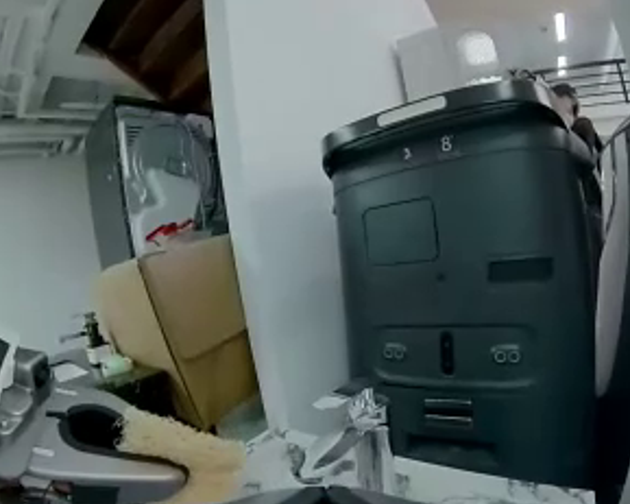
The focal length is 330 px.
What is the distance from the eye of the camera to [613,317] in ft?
2.32

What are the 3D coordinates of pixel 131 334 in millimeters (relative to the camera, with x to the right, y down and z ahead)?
(-510, 209, 832)

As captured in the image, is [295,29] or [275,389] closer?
[275,389]

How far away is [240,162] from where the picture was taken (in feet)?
2.66

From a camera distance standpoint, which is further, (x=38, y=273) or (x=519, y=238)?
(x=38, y=273)

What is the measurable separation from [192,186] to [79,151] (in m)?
2.17

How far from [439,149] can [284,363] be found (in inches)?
23.90

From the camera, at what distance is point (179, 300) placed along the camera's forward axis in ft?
2.41

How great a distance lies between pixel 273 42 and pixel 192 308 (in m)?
0.79

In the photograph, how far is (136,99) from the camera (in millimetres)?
1518

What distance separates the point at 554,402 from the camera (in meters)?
0.48

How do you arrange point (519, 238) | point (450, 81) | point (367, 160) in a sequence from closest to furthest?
point (519, 238), point (367, 160), point (450, 81)

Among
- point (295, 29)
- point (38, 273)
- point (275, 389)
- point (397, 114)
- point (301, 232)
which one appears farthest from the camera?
point (38, 273)

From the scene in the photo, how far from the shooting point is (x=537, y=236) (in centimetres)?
51.5

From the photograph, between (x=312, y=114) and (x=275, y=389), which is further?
(x=312, y=114)

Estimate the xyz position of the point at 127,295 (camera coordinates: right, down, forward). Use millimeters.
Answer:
(-474, 93, 774)

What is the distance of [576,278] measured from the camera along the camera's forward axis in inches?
19.71

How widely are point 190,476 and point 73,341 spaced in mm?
1127

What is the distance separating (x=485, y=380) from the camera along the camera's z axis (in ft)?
1.81

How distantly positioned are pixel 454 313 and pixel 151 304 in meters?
0.64

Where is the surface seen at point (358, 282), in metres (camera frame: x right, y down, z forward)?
(0.096, 0.065, 0.727)

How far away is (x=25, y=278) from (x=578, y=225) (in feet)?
11.64

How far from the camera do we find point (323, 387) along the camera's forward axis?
0.90 meters
